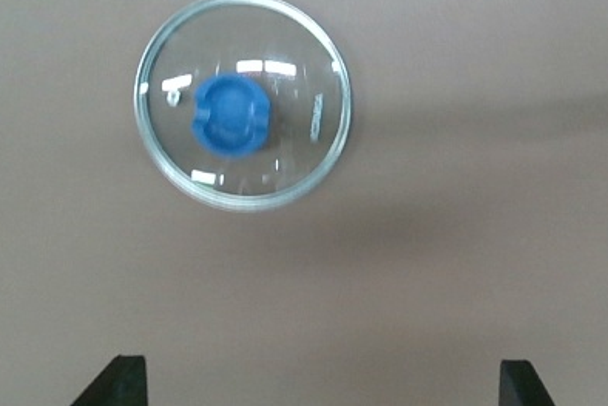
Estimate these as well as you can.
- up/down move to align with the lid (tool frame) (millimeters; count up as positive): 77
- hand move to the blue knob located at <230, 125> (millimeters; use signs: + is right and up and forward): -85, 52, 267
- side offset the lid (millimeters; use signs: + is right): -77
